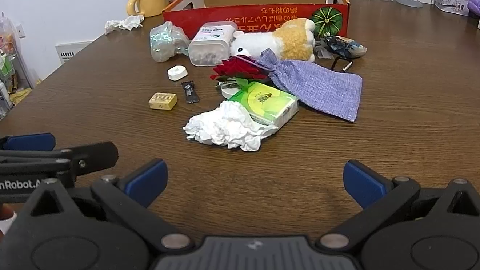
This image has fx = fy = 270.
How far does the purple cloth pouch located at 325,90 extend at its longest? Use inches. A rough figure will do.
~5 in.
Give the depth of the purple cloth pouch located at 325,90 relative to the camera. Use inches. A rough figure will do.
~12 in.
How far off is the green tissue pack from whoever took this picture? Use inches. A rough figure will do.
~11 in.
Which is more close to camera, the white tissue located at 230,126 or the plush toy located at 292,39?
The white tissue.
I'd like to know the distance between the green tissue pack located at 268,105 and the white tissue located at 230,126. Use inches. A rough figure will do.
~2 in.
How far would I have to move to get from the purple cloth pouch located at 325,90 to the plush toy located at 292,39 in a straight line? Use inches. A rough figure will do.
~3 in.
